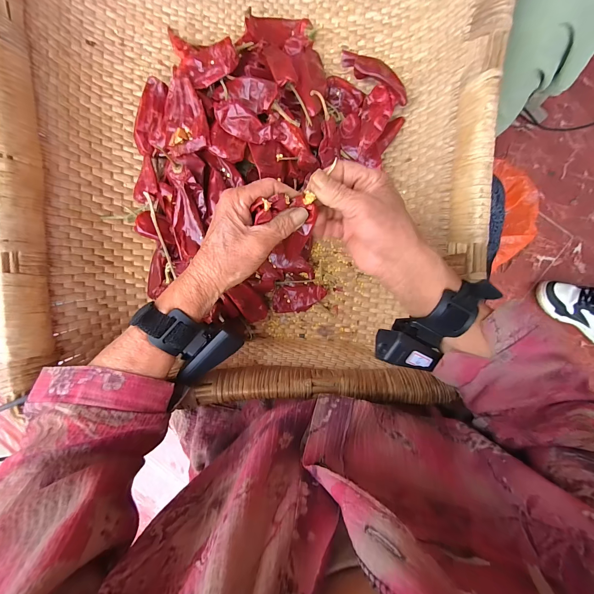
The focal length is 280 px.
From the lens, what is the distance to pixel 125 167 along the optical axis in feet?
1.196

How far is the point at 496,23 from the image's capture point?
0.973 ft

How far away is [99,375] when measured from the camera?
22.9 centimetres

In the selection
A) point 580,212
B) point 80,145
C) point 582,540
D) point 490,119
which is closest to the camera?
point 582,540

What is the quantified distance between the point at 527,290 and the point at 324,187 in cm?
83.9

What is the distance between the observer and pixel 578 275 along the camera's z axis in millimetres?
822

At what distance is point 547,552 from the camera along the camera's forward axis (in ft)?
0.521

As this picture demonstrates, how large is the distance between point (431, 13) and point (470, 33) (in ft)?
0.216

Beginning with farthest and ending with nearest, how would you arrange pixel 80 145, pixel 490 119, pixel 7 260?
pixel 80 145, pixel 490 119, pixel 7 260

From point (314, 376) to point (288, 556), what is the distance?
172 mm

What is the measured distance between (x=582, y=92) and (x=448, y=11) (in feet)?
2.860

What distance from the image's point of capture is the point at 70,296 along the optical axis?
1.046ft

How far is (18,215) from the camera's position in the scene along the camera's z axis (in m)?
0.271

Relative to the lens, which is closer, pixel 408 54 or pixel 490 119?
pixel 490 119

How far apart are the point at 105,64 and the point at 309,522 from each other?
0.514 metres

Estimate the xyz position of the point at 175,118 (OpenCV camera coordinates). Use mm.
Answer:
(-138, -203, 322)

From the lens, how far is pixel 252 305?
0.375 m

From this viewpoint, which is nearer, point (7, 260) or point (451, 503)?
point (451, 503)

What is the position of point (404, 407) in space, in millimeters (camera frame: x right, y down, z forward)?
(118, 122, 313)

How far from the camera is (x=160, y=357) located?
24.5 cm

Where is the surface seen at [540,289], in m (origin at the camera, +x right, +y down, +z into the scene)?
(0.652, -0.020, 0.759)

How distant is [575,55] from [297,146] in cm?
38.4

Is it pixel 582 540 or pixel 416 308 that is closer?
pixel 582 540
